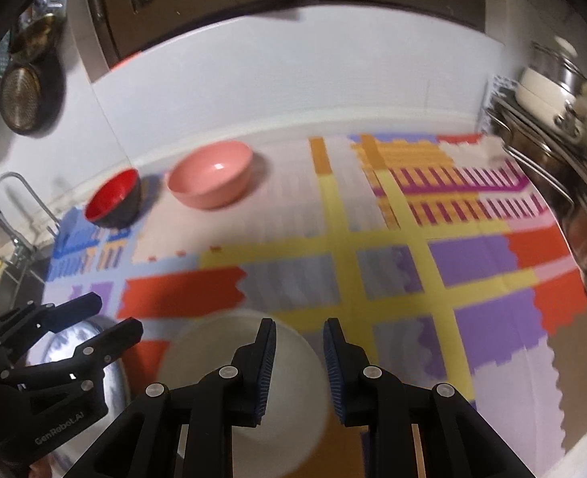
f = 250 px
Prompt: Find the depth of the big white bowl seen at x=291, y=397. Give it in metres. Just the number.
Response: 0.161

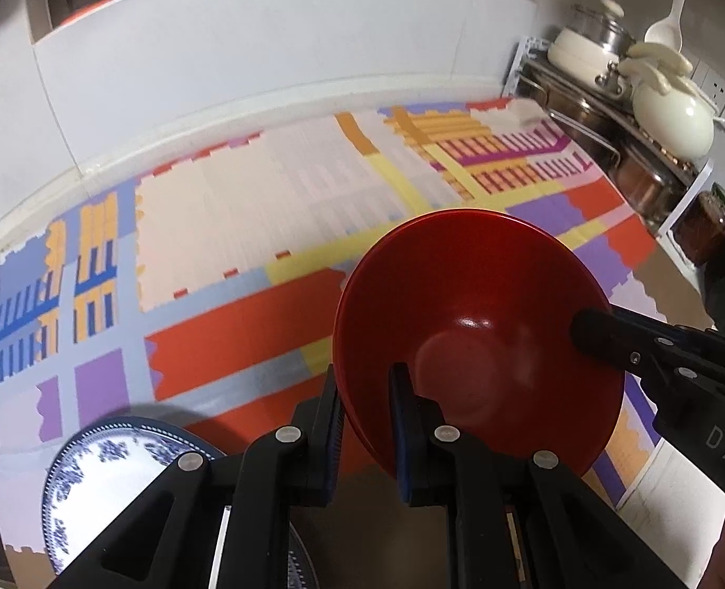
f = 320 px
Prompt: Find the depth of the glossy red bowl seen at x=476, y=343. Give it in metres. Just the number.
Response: 0.154

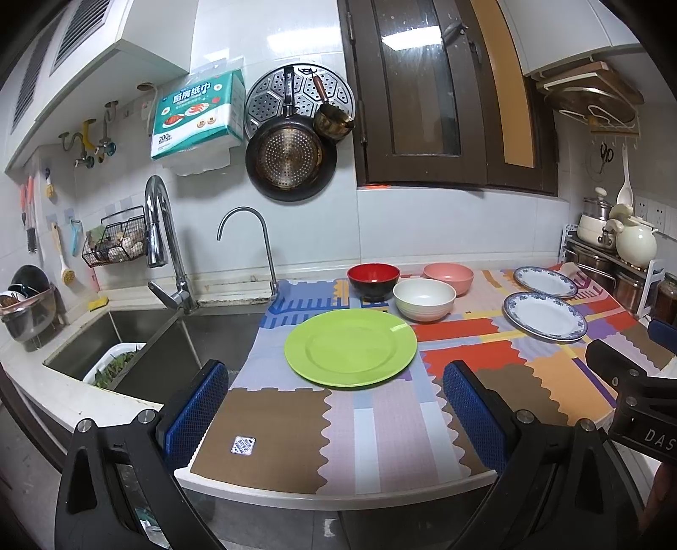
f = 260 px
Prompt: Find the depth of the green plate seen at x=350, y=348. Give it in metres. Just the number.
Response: 0.421

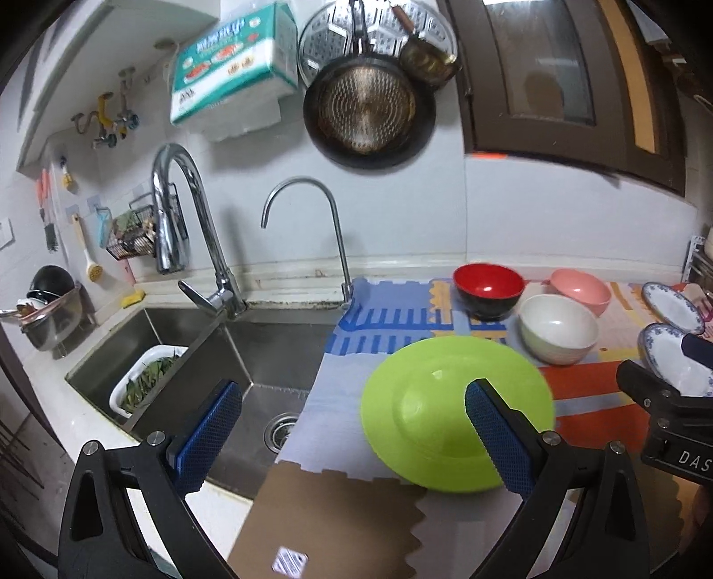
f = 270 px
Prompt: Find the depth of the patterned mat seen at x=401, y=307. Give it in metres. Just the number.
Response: 0.467

